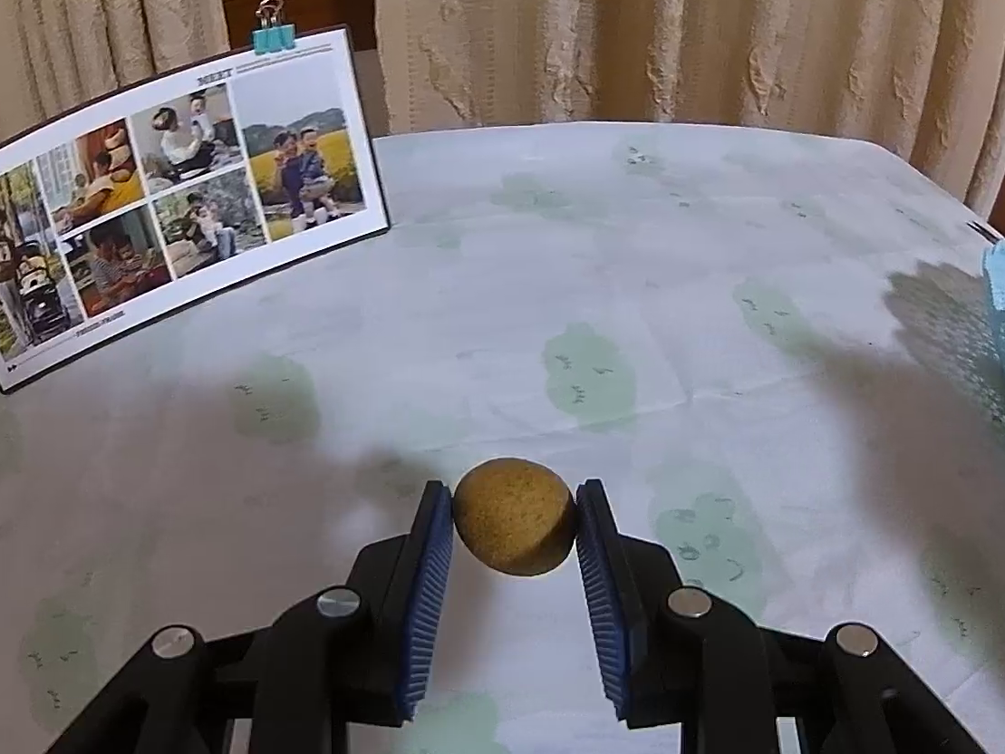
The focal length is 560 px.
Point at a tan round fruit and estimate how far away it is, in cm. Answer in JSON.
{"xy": [511, 507], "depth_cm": 11.0}
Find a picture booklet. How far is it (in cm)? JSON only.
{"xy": [199, 179], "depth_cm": 28.2}
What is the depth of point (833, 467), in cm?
21.6
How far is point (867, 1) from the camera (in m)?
0.582
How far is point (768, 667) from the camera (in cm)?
6.0
